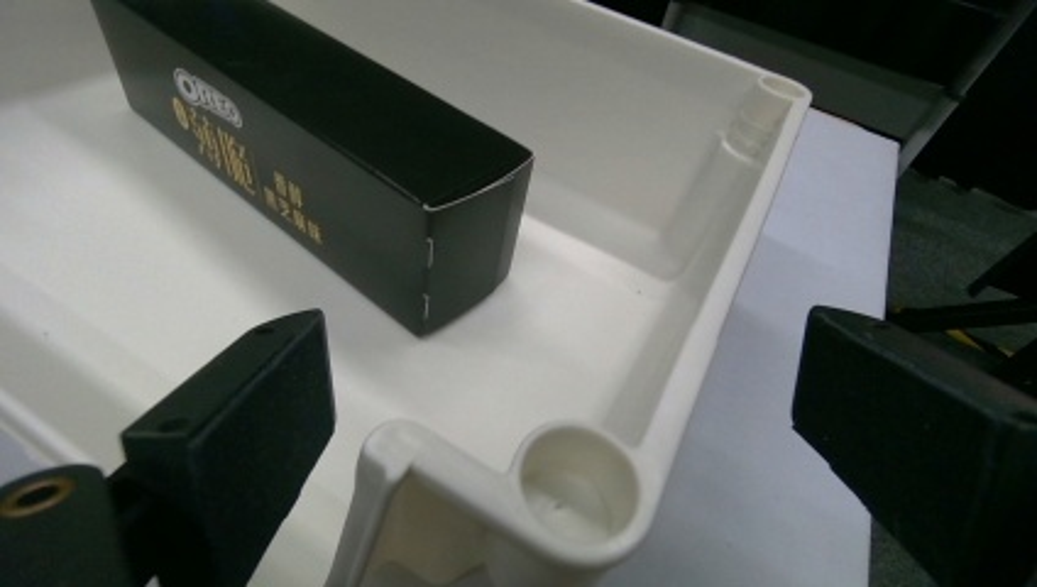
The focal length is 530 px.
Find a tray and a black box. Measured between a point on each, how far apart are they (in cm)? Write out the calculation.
Tray: pixel (512, 419), depth ≈ 16.8 cm
Black box: pixel (375, 172), depth ≈ 14.8 cm
Gap across the image ≈ 8.3 cm
Depth gap = 16.8 - 14.8 = 2.0 cm
Straight-line distance = √(gap across the image² + depth gap²) = √(8.3² + 2.0²) = 8.5 cm
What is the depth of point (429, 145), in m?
0.161
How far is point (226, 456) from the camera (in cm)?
6.2
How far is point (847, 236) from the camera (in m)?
0.282
